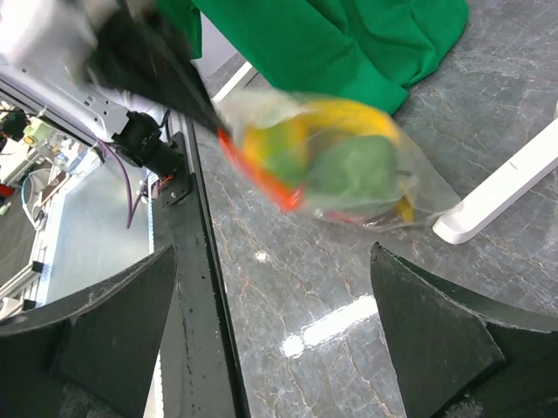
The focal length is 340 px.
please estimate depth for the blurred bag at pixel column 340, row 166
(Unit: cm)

29.4 centimetres

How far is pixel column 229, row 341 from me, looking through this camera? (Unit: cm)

45.1 centimetres

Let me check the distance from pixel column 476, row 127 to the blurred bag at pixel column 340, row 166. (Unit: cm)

21.0 centimetres

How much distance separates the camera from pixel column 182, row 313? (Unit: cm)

51.1 centimetres

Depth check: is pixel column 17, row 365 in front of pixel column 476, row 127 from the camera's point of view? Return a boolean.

true

